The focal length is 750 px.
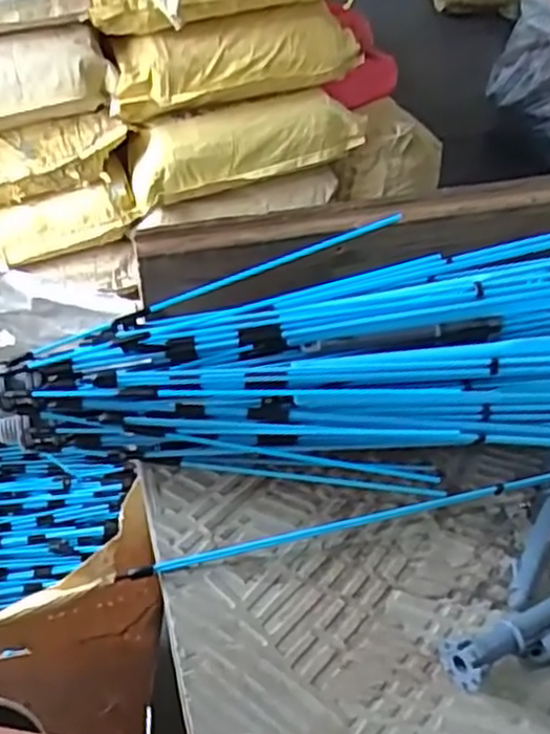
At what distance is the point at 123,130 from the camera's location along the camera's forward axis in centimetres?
128.7

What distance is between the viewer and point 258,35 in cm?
125.6

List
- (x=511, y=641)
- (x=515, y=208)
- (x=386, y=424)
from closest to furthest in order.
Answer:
(x=511, y=641)
(x=386, y=424)
(x=515, y=208)

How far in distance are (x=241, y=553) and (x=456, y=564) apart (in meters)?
0.103

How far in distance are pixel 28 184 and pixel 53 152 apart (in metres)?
0.071

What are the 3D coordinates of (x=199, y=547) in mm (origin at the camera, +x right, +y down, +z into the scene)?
(-38, 90, 363)

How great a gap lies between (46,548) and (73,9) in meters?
0.915

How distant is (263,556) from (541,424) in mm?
153

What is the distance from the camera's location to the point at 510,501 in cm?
39.9

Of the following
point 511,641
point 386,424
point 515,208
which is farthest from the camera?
point 515,208

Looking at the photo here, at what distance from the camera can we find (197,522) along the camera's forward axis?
37.3 cm

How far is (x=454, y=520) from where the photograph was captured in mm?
388

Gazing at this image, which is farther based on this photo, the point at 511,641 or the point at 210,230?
the point at 210,230

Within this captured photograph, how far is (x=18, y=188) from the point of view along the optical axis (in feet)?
4.162

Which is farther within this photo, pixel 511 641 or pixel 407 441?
pixel 407 441

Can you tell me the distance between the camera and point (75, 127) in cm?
124.8

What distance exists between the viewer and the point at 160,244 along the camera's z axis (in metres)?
0.391

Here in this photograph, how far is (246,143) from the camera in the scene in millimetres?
1327

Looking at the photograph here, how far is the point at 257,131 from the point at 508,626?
1.137 metres

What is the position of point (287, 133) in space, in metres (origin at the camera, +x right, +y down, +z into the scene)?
(0.016, -0.415, 1.358)

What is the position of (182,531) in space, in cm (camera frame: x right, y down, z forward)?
(-4.7, 8.3, 36.9)

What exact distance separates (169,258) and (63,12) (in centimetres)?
95.0

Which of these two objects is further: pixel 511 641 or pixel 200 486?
pixel 200 486
